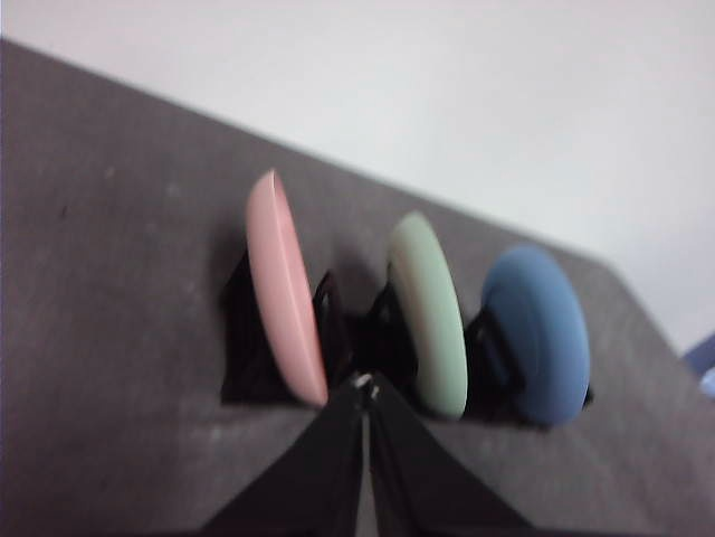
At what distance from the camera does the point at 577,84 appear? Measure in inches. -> 31 inches
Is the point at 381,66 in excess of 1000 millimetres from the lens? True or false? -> false
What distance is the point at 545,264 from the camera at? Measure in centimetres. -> 52 centimetres
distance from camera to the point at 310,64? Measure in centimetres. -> 69 centimetres
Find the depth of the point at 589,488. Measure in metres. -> 0.59 metres
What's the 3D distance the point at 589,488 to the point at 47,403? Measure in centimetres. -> 56 centimetres
